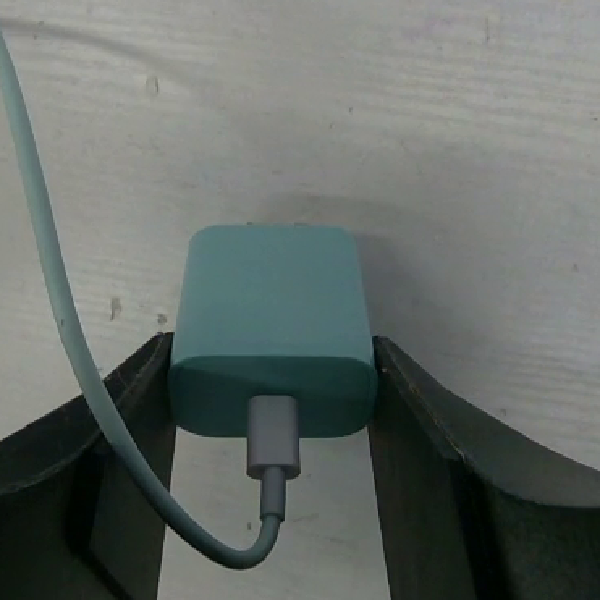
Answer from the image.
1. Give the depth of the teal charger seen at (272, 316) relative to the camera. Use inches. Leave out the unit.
5.2
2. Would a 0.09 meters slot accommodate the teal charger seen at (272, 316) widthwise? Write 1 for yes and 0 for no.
1
